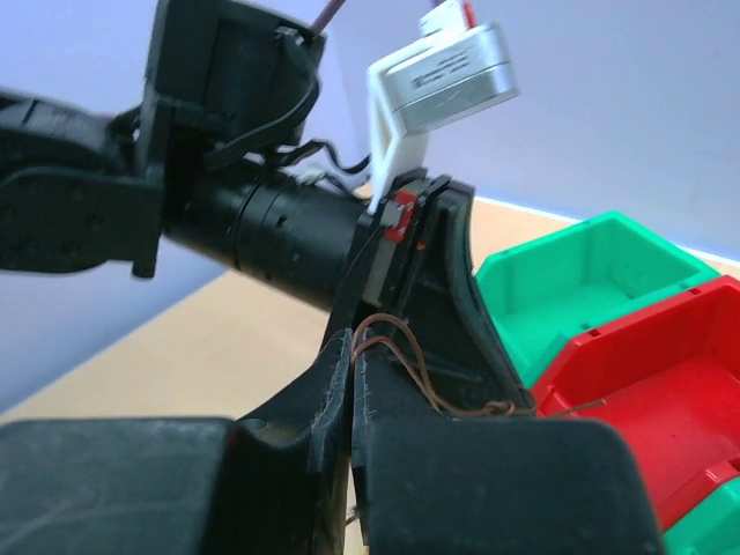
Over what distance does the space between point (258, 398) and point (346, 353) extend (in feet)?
1.176

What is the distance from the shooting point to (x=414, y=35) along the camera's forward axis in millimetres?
592

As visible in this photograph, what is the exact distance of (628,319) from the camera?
0.332 meters

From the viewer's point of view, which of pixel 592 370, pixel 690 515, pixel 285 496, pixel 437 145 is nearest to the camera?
pixel 285 496

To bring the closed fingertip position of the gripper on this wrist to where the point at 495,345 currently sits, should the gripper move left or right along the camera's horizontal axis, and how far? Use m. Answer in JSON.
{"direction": "right", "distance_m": 0.061}

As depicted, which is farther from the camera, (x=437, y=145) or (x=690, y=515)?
(x=437, y=145)

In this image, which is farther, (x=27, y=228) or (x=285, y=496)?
(x=27, y=228)

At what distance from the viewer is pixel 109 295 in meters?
0.581

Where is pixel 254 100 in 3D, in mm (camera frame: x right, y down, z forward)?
(-50, -77, 193)

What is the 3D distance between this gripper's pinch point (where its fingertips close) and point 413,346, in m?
0.059

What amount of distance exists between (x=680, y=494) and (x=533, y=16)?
45.7cm

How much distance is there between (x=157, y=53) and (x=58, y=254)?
0.291ft

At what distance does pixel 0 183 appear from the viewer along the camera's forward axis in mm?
159

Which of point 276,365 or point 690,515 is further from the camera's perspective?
point 276,365

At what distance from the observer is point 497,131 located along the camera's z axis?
1.938 feet

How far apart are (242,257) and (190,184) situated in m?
0.041

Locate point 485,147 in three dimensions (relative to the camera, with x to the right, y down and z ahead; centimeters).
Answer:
(15.3, -18.1, 61.9)

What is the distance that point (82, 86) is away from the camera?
0.495 meters

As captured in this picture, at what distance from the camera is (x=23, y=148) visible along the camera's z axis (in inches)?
6.28

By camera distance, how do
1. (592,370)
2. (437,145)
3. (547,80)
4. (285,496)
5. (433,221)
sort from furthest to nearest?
(437,145), (547,80), (592,370), (433,221), (285,496)

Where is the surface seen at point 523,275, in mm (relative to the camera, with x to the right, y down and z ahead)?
(145, -5, 439)

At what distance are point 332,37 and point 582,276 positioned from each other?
20.28 inches

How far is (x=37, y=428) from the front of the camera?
0.111 feet

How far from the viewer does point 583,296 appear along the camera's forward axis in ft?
1.527

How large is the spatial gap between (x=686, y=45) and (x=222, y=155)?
0.426 m

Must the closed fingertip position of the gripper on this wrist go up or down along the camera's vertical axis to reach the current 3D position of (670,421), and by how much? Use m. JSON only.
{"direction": "down", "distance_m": 0.088}

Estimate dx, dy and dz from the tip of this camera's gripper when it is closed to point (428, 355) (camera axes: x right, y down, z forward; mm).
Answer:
(30, 14, 57)
